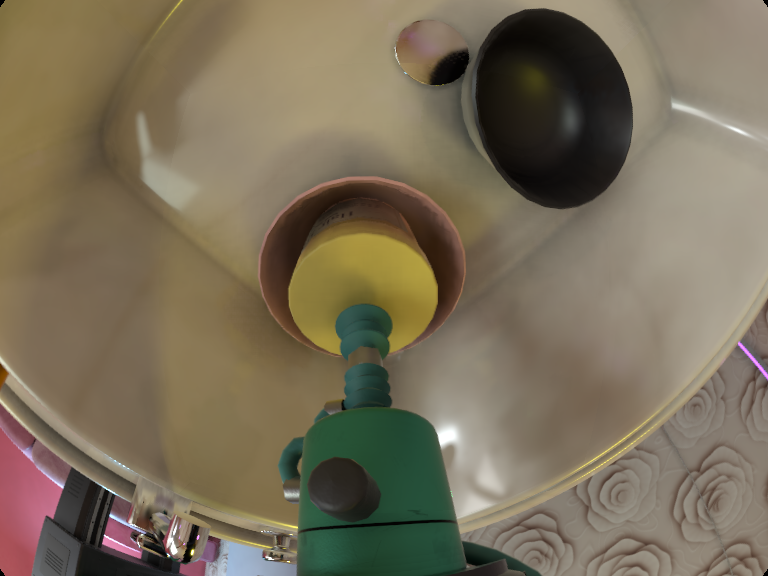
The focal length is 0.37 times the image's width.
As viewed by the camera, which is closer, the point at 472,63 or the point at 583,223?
the point at 472,63

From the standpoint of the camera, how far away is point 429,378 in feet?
0.727

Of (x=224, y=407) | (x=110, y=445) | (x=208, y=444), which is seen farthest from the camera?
(x=224, y=407)

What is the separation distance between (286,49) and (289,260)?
139mm

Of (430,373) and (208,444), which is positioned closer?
(208,444)

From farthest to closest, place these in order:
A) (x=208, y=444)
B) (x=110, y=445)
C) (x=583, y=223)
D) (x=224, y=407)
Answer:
(x=583, y=223), (x=224, y=407), (x=208, y=444), (x=110, y=445)

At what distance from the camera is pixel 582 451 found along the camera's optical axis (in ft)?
0.387

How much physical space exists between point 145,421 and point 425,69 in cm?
25.4

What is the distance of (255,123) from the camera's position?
0.148 metres

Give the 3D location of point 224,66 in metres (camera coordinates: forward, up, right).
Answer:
(0.124, 0.141, -0.101)

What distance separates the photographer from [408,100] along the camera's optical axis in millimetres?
151

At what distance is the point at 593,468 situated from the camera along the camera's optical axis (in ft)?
0.375

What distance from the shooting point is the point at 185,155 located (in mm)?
151

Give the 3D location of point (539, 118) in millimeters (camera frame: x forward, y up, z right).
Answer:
(155, 118, 109)

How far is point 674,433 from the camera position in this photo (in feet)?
1.054

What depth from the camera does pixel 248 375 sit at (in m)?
0.167

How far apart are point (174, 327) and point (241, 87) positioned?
15.5 centimetres

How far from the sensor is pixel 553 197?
143mm

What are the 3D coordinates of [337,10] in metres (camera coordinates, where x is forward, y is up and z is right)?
(0.114, 0.168, -0.028)

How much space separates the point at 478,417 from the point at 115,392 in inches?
8.72

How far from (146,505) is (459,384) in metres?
0.242

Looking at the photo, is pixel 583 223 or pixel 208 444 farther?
pixel 583 223

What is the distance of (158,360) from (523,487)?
22.6 cm
